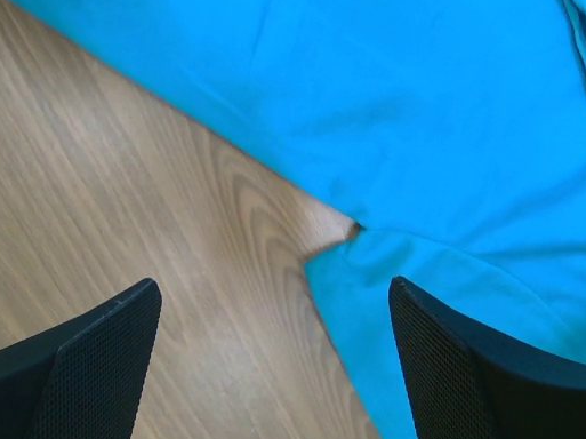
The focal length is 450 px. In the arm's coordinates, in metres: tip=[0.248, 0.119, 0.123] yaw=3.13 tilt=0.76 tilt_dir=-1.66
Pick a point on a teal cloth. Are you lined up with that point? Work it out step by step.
Teal cloth: at (412, 86)
Where the gripper would land if it went straight down: (266, 240)
Gap right in the image ≈ 0.083 m
Gap up in the image ≈ 0.085 m
Image right, in the arm's axes = (cos(yaw), sin(yaw)) = (cos(3.13), sin(3.13)) = (-1.000, 0.012)
Image up, in the arm's axes = (-sin(yaw), cos(yaw)) = (-0.012, -1.000)
Move = gap right × image right + gap up × image up = 0.083 × (-1.000, 0.012) + 0.085 × (-0.012, -1.000) = (-0.084, -0.084) m
Goal = tip + move = (0.248, 0.119) + (-0.084, -0.084) = (0.164, 0.035) m
Distance to move = √((-0.084)² + (-0.084)²) = 0.119 m
Lined up (within 0.02 m)? 0.119 ≥ 0.02, so no
